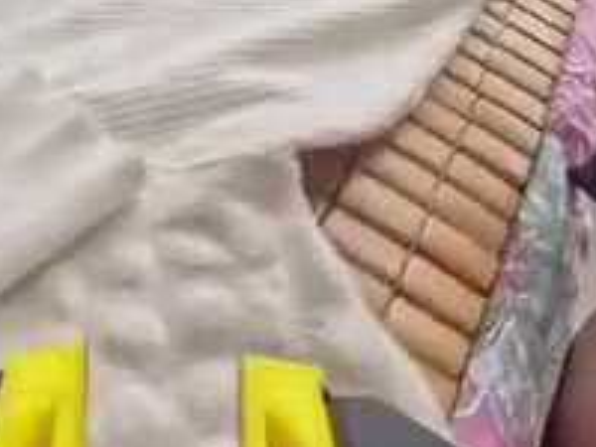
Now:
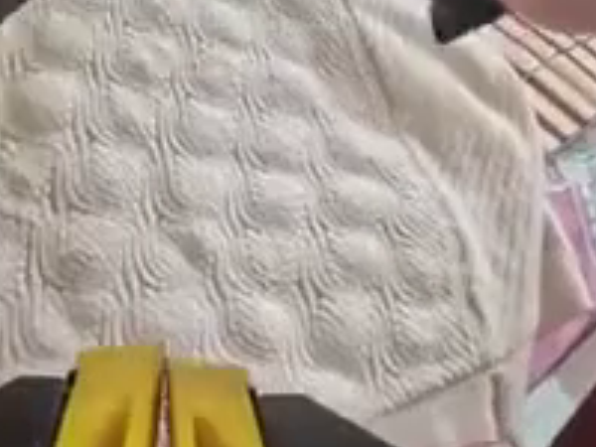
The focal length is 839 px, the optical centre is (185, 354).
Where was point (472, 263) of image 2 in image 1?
out of view
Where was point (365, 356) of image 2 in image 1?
out of view
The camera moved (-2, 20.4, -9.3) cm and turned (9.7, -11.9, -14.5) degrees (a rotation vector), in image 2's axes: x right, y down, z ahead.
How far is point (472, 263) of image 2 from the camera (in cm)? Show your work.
Same point in image 1: out of view, so can't triangulate
Estimated depth ≈ 32.4 cm
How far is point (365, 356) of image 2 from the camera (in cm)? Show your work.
Same point in image 1: out of view, so can't triangulate
Estimated depth ≈ 29.6 cm
